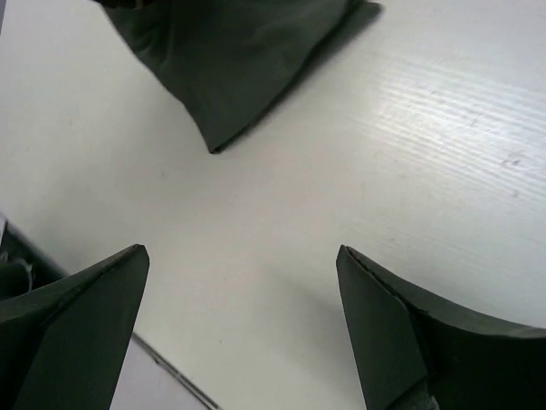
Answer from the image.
Prompt: How far ahead along the tool axis is the fabric at (226, 51) from the TCP?
Response: 253 mm

Prompt: How far left/right must the TCP travel to sit in line with the fabric at (226, 51)?
Response: left by 24 mm

